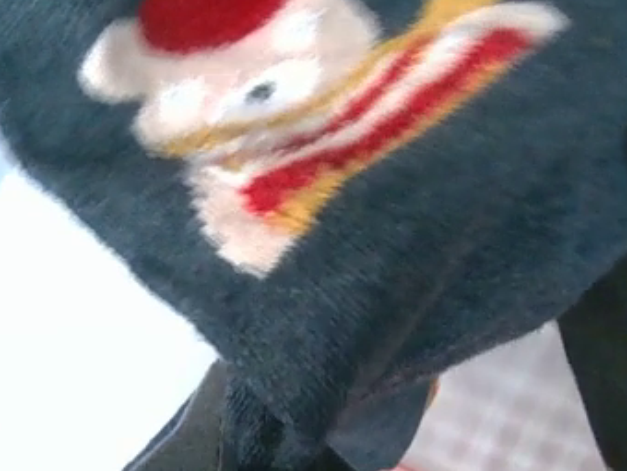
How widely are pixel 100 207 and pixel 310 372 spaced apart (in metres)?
0.040

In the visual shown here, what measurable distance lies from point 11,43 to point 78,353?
1.616 feet

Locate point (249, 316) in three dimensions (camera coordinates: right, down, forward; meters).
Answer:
(-0.008, 0.010, 0.093)

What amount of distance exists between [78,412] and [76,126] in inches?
18.66

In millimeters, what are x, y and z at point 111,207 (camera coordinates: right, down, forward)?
(-28, -4, 110)

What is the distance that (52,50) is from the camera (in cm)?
11.8

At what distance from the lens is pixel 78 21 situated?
0.118 m

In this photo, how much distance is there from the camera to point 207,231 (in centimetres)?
10.2

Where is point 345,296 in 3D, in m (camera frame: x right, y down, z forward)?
(0.004, 0.007, 0.094)

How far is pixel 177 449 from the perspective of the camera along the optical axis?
3.86 inches

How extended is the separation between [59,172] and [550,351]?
1.211ft

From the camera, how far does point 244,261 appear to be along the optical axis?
9.7 centimetres

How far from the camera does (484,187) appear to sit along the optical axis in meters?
0.104

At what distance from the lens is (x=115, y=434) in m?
0.529

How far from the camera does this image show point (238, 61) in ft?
0.397

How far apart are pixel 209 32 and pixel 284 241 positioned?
0.041 metres

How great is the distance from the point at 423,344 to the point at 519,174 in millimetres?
25

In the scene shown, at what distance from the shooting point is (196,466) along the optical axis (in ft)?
0.303
